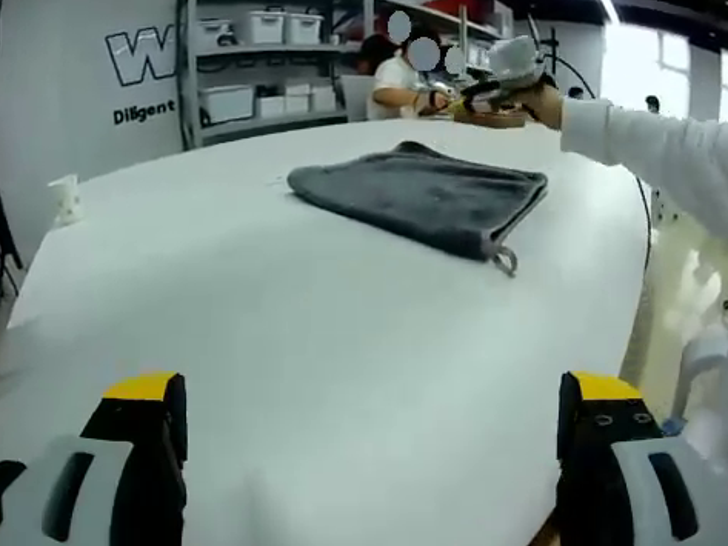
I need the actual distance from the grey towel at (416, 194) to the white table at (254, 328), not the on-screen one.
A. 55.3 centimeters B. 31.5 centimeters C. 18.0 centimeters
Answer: B.
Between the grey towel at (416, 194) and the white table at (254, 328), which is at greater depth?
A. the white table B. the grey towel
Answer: B.
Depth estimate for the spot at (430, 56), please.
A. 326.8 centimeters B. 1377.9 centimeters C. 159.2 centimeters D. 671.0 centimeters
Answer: C.
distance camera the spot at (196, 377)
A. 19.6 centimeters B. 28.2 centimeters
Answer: A.
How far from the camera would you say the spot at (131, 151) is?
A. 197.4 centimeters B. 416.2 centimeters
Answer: A.
